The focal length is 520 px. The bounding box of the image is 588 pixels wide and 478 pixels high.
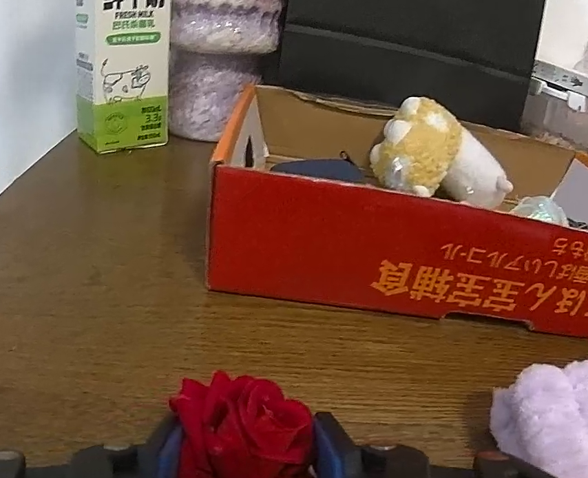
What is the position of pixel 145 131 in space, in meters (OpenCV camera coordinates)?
(-0.138, -0.104, 0.464)

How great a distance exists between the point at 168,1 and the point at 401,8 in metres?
0.22

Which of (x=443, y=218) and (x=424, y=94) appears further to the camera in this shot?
(x=424, y=94)

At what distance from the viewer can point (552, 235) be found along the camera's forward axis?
247 mm

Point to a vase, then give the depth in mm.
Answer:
[225, 18], 442 mm

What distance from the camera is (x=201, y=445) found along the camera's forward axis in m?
0.12

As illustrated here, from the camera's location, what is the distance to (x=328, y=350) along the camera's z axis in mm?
242

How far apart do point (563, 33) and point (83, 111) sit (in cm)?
58.0

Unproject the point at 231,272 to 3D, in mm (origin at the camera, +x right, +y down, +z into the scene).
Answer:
(-32, 17, 263)

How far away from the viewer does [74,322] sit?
23.2cm

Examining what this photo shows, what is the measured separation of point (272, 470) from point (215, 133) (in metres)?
0.42

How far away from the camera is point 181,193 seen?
386 millimetres

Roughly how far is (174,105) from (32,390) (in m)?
0.37

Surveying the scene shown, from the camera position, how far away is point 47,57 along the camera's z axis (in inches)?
22.07

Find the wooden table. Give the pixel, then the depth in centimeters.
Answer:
(63,308), 24.1 centimeters

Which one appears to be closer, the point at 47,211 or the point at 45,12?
the point at 47,211

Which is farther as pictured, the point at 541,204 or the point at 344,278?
the point at 541,204

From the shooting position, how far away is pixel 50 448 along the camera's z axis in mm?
164

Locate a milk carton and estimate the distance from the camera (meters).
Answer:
[122, 46], 0.413 meters

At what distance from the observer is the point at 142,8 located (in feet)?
1.34
